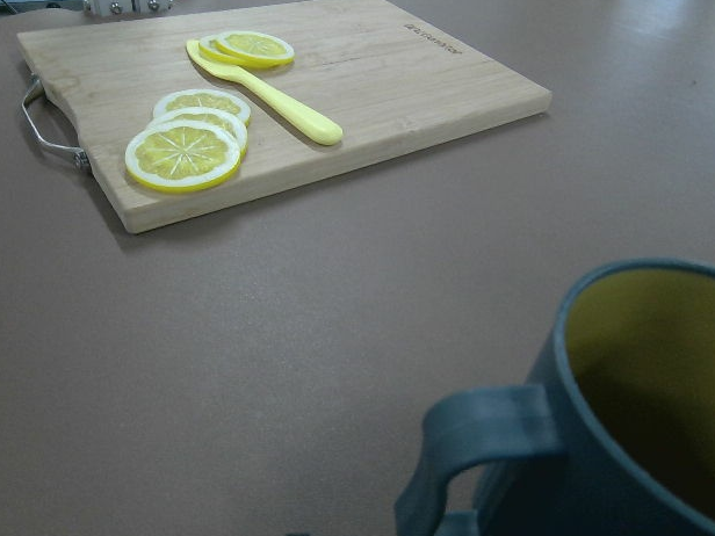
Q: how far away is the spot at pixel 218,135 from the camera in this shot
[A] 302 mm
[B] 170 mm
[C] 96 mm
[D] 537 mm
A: [A] 302 mm
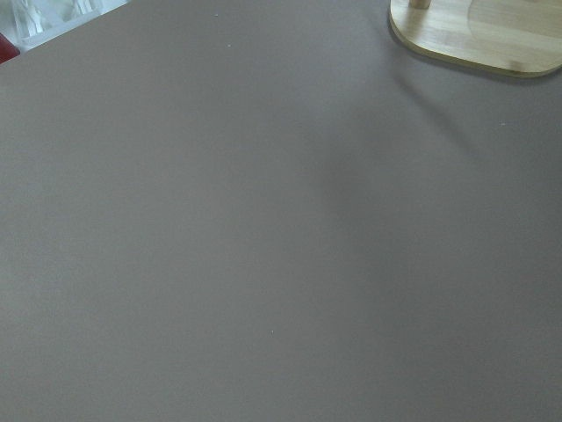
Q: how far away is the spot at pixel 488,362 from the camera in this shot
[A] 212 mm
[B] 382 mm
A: [B] 382 mm
